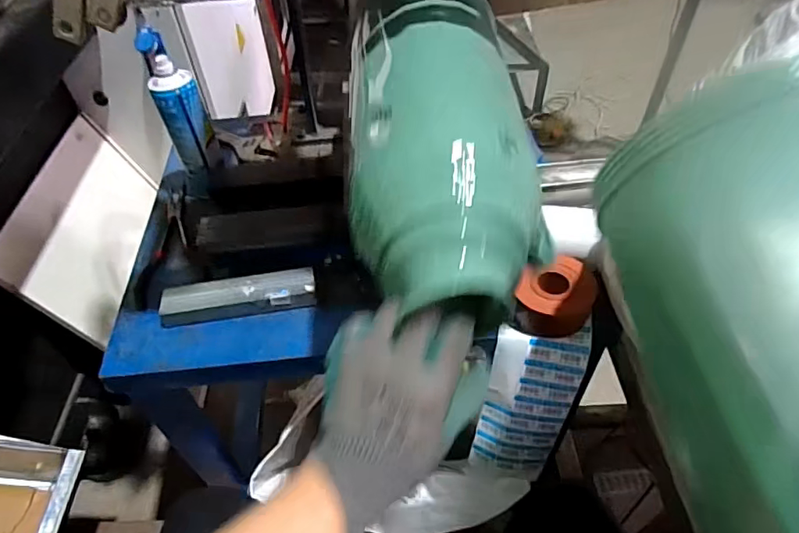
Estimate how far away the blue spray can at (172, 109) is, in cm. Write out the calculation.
Edge pixels: (138, 22), (207, 174)
Physical span: about 24.9 cm
Apparent span = sqrt((207 - 138)^2 + (174 - 22)^2) = 167 px
Focal length: about 510 px
Depth = focal length * physical span / apparent span = 510 * 24.9 / 167 = 76.0 cm
